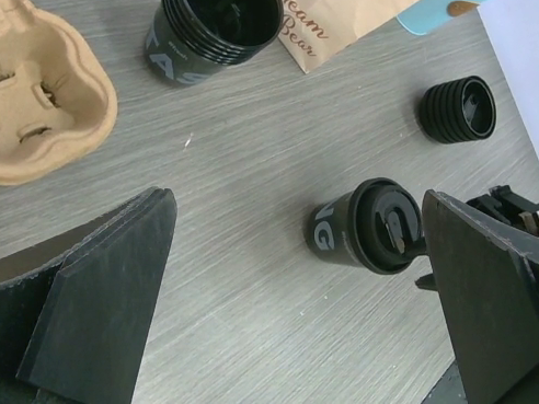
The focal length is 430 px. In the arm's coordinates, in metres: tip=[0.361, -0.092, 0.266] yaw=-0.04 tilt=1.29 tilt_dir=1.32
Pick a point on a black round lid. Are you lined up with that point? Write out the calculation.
Black round lid: pixel (389, 218)
Where the gripper would land if it went straight down: (115, 255)
Error right in the image ≈ 0.207 m
Error up in the image ≈ 0.034 m
Image right, in the arm's axes = (cos(yaw), sin(yaw)) = (cos(-0.04), sin(-0.04)) = (0.999, -0.040)
Image up, in the arm's axes = (-sin(yaw), cos(yaw)) = (0.040, 0.999)
Move = error right · image right + error up · image up = 0.207 · (0.999, -0.040) + 0.034 · (0.040, 0.999) = (0.208, 0.026) m
New position = tip + move = (0.361, -0.092) + (0.208, 0.026) = (0.569, -0.066) m
Distance to move = √(0.208² + 0.026²) = 0.210 m
Lined up (within 0.02 m)? 0.210 ≥ 0.02, so no
